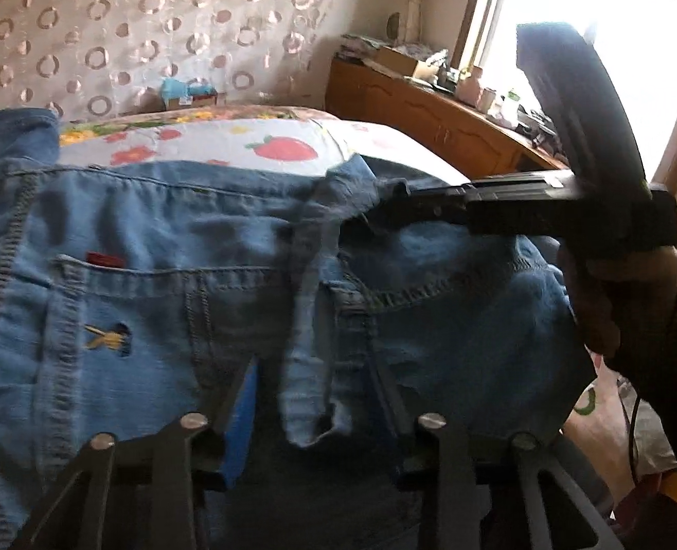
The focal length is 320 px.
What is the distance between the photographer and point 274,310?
143 millimetres

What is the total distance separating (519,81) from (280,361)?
2.031 m

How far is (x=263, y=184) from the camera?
205mm

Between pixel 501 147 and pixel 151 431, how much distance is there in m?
1.453

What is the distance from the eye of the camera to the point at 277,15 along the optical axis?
144.8cm

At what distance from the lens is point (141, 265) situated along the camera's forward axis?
133 mm

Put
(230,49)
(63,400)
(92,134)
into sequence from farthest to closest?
(230,49) → (92,134) → (63,400)

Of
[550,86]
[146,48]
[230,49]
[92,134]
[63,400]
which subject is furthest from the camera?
[230,49]

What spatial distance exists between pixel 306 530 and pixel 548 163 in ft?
4.419

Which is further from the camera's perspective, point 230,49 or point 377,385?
point 230,49

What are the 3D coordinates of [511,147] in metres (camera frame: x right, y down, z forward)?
(0.742, -0.539, 1.120)

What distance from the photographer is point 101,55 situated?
1061 mm

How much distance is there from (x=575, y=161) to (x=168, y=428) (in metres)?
0.188

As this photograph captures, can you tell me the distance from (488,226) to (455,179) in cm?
31.9

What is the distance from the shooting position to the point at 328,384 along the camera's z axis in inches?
5.04

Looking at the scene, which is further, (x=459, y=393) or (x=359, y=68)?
(x=359, y=68)

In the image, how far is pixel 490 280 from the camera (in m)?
0.151

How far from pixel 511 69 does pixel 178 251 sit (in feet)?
6.997

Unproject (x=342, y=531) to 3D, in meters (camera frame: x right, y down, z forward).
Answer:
(0.003, 0.093, 0.087)

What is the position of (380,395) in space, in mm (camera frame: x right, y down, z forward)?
(13, 36, 89)

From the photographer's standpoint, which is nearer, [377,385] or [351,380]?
[377,385]

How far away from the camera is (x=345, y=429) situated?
0.365 ft

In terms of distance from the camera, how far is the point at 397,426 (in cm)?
7.5
